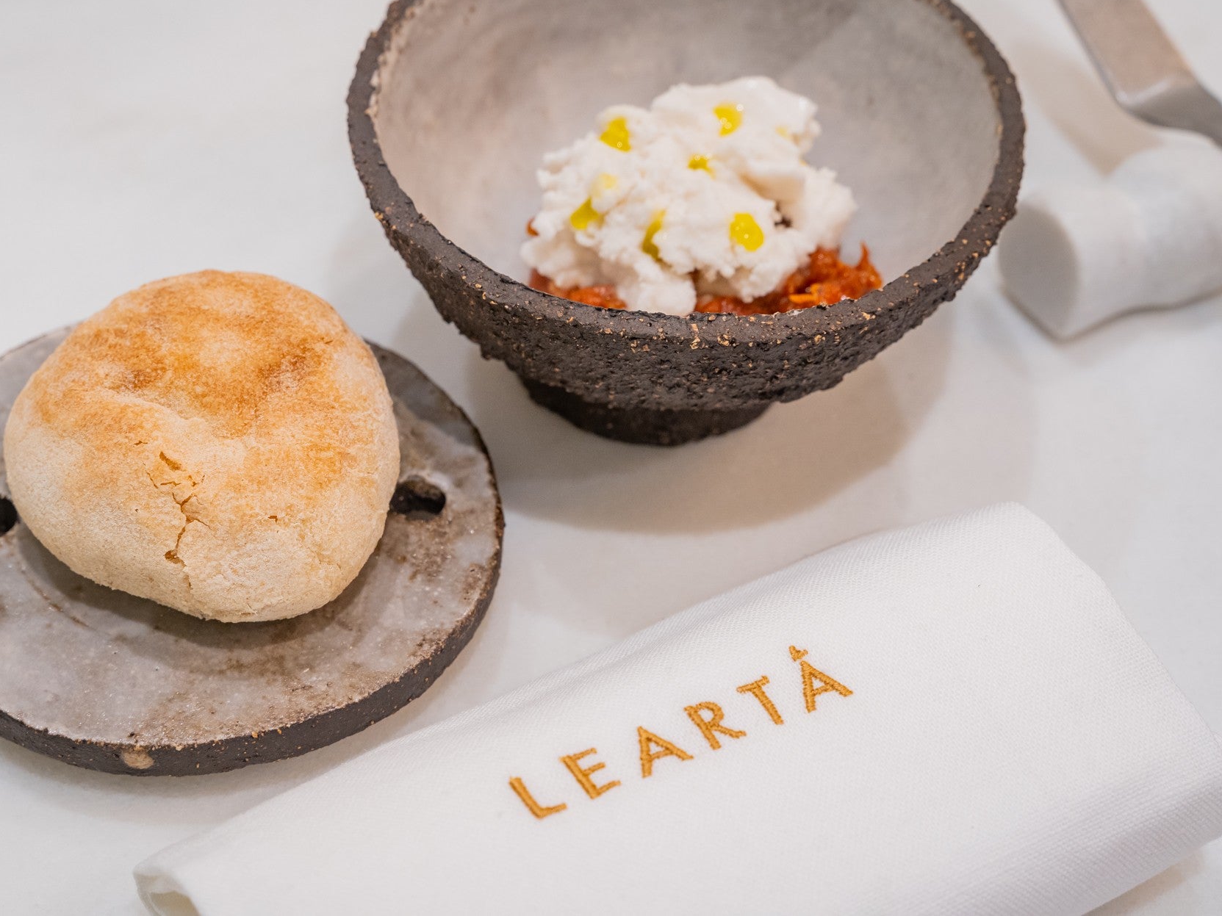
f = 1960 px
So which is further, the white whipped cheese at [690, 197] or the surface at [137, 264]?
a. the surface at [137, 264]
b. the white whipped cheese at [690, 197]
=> a
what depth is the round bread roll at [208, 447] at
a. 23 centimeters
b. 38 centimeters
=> b
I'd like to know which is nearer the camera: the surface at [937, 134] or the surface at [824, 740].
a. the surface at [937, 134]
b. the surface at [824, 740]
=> b
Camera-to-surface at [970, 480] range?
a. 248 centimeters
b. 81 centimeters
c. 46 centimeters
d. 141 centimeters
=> c
